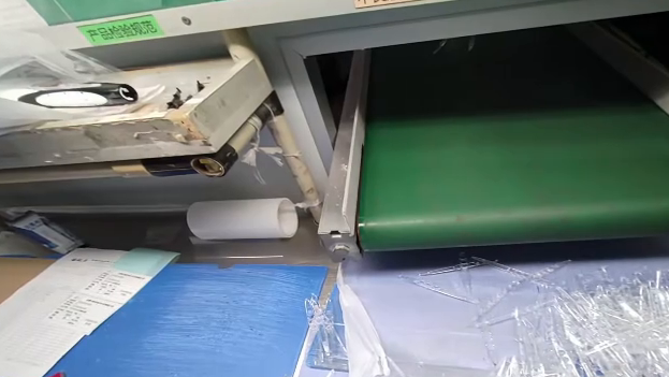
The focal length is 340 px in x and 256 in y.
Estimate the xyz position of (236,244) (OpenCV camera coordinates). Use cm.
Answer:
(-17.5, 13.2, 61.5)

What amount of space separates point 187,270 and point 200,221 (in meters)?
0.117

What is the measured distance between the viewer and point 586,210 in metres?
0.353

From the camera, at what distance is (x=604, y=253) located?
1.427 feet

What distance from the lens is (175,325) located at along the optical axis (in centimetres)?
47.6

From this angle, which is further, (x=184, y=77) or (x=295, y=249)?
(x=295, y=249)

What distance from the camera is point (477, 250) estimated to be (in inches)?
18.98

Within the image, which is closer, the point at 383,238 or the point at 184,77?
the point at 383,238

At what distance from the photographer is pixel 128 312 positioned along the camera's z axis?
527 millimetres

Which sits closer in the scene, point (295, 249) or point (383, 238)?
point (383, 238)

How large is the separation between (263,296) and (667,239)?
60.7 cm

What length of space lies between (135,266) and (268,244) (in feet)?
0.832

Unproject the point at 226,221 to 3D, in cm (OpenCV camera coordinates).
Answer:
(-17.8, 7.6, 58.8)

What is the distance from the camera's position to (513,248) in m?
0.470

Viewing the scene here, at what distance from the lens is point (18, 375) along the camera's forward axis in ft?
1.498

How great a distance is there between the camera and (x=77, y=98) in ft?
1.488

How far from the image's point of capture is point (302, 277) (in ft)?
1.680

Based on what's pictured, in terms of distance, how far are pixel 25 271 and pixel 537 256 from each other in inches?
35.90

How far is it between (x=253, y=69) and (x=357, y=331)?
0.408 m

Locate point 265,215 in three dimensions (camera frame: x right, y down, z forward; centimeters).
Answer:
(-11.2, 6.1, 57.6)

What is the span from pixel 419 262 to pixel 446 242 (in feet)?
0.394
